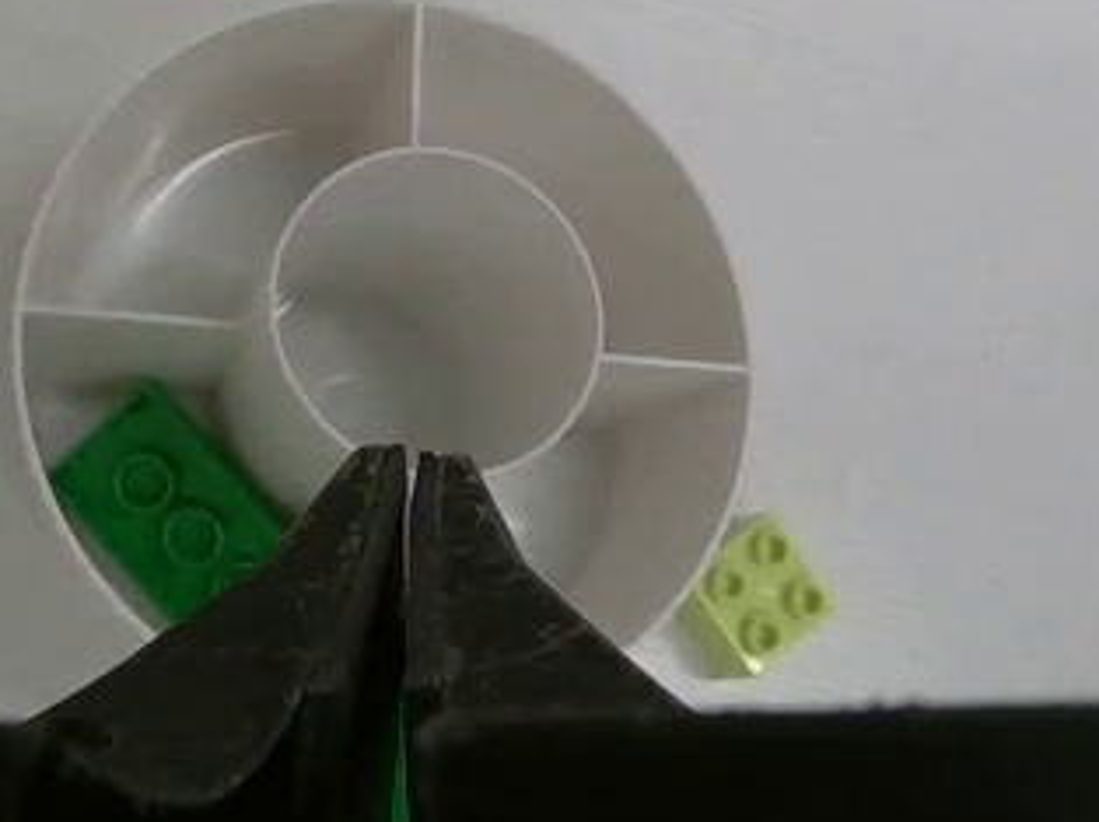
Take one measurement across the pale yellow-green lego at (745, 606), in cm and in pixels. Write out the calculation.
Actual size ≈ 3.1 cm
Opposite edges: (716, 636), (797, 554)
Size in pixels = √((797 - 716)² + (636 - 554)²) = 115 px
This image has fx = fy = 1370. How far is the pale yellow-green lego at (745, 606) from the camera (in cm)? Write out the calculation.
Distance from the camera = focal length · actual size / size in pixels = 1370 · 3.1 / 115 = 36.9 cm
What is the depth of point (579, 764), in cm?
3.3
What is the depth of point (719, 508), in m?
0.28
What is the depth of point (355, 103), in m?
0.32
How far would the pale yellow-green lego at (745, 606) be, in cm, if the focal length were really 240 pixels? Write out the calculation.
Distance from the camera = focal length · actual size / size in pixels = 240 · 3.1 / 115 = 6.5 cm
